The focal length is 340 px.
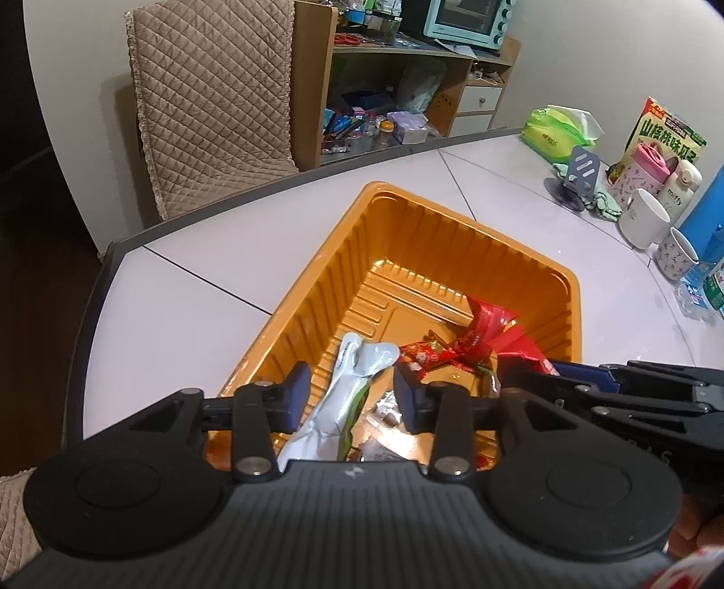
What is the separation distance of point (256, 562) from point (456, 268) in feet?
0.969

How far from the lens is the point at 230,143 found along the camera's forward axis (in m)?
0.854

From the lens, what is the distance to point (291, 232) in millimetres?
338

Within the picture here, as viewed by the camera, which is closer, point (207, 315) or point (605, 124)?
point (207, 315)

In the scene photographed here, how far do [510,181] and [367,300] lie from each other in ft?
1.144

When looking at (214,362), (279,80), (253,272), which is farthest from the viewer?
(279,80)

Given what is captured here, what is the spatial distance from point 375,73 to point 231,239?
4.024 feet

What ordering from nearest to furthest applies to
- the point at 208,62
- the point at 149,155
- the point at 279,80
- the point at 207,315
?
1. the point at 207,315
2. the point at 208,62
3. the point at 149,155
4. the point at 279,80

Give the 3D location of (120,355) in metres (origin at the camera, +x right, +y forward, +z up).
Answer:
(-0.195, 0.228, -0.057)

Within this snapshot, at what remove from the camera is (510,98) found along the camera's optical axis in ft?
3.823

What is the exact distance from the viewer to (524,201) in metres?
0.451

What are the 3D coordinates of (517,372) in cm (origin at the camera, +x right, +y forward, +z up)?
(8.7, 16.0, -4.5)

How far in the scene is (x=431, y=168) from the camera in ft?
1.498

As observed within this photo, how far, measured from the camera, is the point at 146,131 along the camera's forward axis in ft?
2.180

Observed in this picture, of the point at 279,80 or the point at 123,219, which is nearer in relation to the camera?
the point at 279,80

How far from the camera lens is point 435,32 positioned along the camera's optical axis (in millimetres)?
862

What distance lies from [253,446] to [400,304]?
241 mm

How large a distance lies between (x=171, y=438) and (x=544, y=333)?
288 millimetres

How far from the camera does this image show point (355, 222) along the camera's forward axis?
0.259m

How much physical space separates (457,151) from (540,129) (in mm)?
230

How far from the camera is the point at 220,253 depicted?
307mm

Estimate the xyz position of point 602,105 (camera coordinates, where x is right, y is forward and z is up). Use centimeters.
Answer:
(91.9, 85.7, 67.0)

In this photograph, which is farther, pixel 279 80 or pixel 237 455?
pixel 279 80
